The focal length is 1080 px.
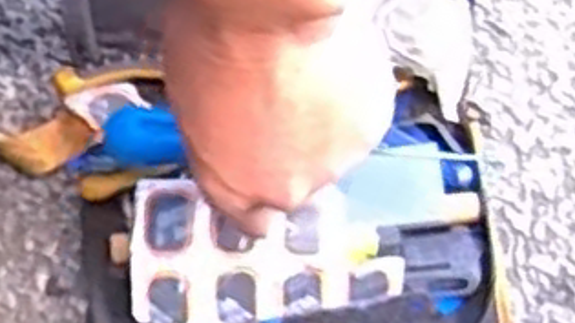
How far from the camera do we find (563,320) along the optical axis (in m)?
0.541

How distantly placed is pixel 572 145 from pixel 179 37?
27.3 cm

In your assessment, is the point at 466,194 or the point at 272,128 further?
the point at 466,194

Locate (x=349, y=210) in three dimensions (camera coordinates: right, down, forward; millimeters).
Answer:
(29, 23, 506)

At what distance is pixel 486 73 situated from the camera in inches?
22.92

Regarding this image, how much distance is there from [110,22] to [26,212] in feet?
0.346

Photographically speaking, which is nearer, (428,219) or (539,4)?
(428,219)

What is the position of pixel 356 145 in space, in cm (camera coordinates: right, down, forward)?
(2.6, -0.6, 40.3)

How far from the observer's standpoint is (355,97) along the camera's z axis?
392 millimetres

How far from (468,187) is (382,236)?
0.176 feet

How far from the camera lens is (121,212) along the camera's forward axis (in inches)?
21.22

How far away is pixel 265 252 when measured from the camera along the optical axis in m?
0.497

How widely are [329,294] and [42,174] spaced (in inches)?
6.31

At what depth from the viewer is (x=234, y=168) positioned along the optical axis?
1.303 feet

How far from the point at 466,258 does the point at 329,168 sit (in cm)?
14.3

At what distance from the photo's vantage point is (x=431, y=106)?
0.552m

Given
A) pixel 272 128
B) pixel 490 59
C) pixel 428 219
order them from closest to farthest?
pixel 272 128 < pixel 428 219 < pixel 490 59

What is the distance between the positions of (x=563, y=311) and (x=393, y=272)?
0.327 feet

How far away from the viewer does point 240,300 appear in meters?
0.506

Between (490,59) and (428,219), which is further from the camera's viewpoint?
(490,59)

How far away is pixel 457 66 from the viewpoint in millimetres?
526

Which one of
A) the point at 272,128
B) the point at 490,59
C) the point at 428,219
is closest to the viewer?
the point at 272,128

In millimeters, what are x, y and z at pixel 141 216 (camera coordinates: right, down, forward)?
(-67, 25, 500)
